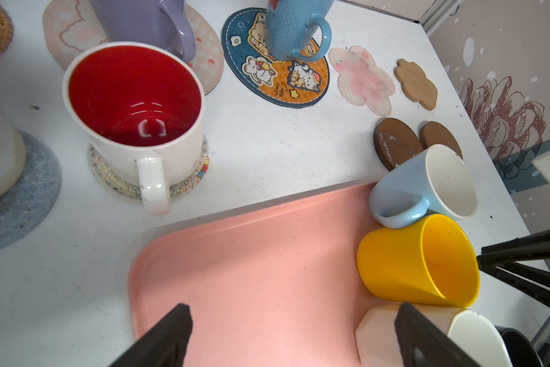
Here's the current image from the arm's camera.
**Question:** Suppose you stand behind the camera facing the same way. Which shoulder, left or right, is the yellow cup closer to?
**Answer:** right

**Question:** If the gripper visits the yellow cup and then comes home, is the homeward part of the trip rightward as seen from the wrist camera?
**Answer:** no

**Question:** In a vertically flipped version of this photo, is the scuffed brown disc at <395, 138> on the left or right?
**Answer:** right

**Question:** To measure how far the scuffed brown disc is from the gripper, holding the tape's zero end at the scuffed brown disc, which way would the tape run as seen from the camera, left or right?
**Answer:** left

**Question:** Reading the picture as a north-up map, is the scuffed brown disc further north than the yellow cup?
**Answer:** yes

**Question:** After exchanging the two side halves of this picture, would the left half contain the part of the pink flower coaster at <367, 86>?
**Answer:** yes

